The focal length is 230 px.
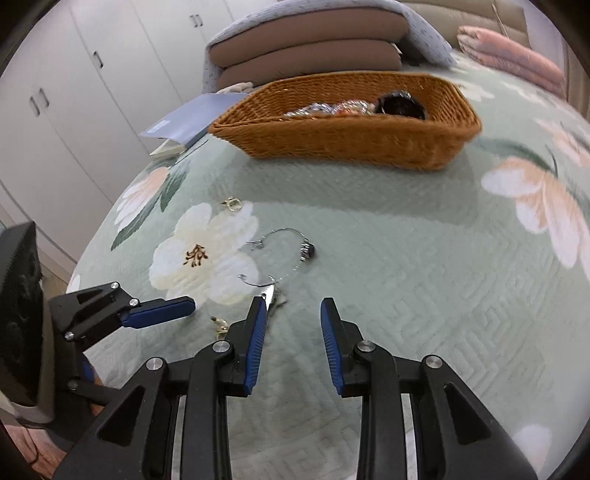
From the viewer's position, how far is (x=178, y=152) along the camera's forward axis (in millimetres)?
396

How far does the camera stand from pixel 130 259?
23.5cm

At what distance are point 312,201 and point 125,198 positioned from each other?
0.41m

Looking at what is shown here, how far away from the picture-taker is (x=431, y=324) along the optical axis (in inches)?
4.31

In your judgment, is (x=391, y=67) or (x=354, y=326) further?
(x=391, y=67)

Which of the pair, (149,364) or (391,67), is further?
(391,67)

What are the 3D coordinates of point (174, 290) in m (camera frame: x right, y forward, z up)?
(-0.108, 0.182, -0.040)

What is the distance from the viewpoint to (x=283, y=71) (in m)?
0.53

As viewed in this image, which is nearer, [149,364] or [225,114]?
[149,364]

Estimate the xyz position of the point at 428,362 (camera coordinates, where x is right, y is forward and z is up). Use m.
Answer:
(0.046, 0.060, -0.039)

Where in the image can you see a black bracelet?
(402, 104)

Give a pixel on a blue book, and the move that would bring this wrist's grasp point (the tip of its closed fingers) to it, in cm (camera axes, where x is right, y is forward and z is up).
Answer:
(192, 118), offset (-23.6, 29.7, 33.2)

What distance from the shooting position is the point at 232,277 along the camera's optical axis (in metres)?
0.17

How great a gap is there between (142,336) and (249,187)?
187 mm

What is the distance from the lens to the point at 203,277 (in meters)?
0.18

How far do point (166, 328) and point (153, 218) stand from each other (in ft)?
0.57

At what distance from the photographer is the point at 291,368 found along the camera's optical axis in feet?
0.39

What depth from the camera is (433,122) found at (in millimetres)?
124

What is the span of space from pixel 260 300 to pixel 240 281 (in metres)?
0.06
